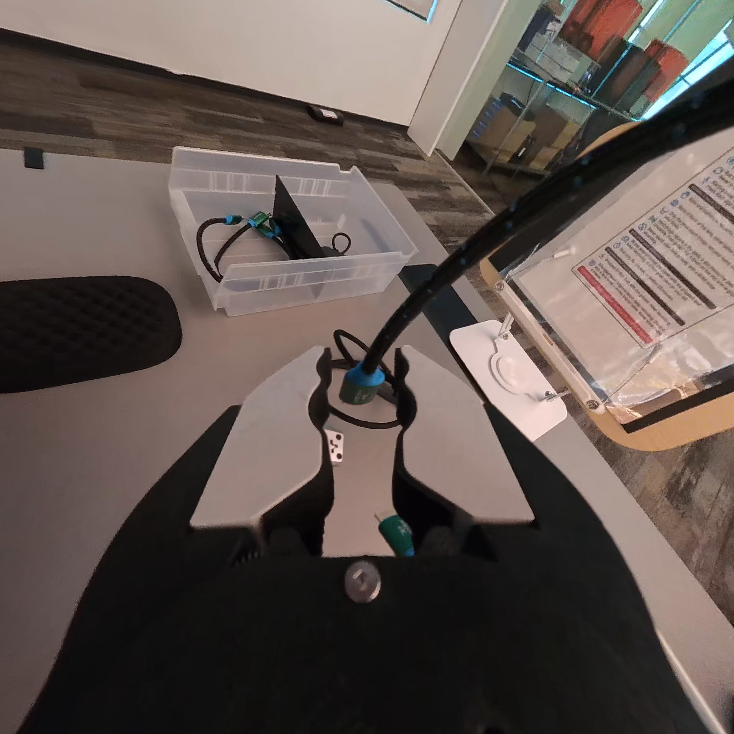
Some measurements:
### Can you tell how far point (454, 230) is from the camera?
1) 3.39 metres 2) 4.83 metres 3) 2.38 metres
3

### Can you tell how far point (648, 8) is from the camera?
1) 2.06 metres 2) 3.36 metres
2

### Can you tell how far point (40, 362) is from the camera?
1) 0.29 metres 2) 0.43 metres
1

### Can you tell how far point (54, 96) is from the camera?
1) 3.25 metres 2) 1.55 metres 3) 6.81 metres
2

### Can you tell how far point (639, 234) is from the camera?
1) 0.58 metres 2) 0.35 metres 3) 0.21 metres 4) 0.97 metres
2

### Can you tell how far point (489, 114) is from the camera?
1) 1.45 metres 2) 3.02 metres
2

